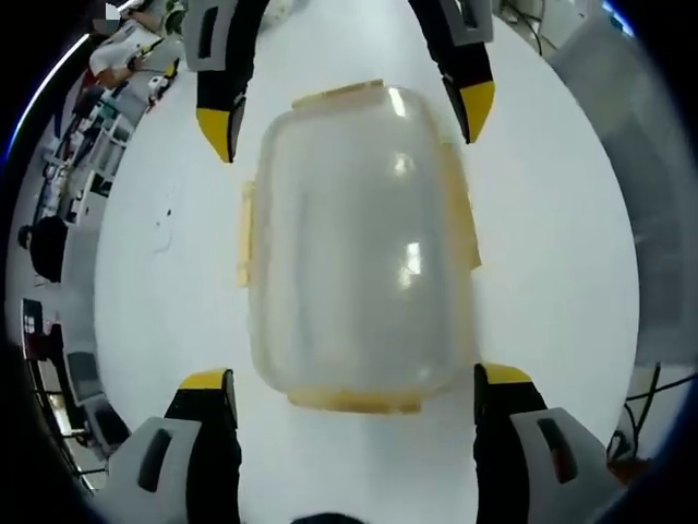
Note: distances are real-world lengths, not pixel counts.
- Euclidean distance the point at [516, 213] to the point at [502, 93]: 152 millimetres.
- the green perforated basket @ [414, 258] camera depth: No green perforated basket in this image.
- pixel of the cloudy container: [358, 246]
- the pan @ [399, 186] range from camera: Not in the image.
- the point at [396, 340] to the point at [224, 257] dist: 179 millimetres.
